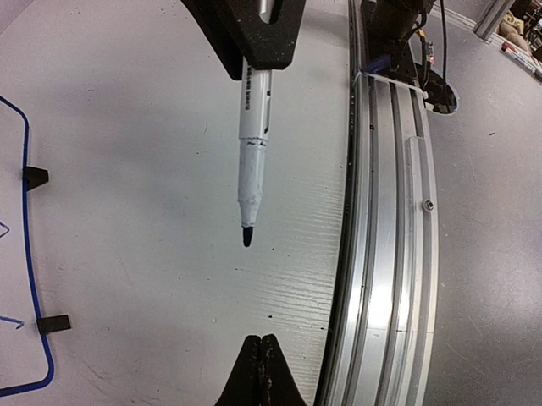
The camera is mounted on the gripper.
viewer distance to pixel (175,74): 31.6 cm.
distance from pixel (392,378) to pixel (491,340): 12.5 cm.
pixel (201,68) range from camera: 32.2 cm.
nearest to cam (pixel (103,353)|pixel (399,30)): Pixel (103,353).
pixel (464,359) depth (from camera): 19.8 cm.
distance from camera to pixel (392,378): 19.3 cm.
depth reading for pixel (491,340): 20.5 cm.
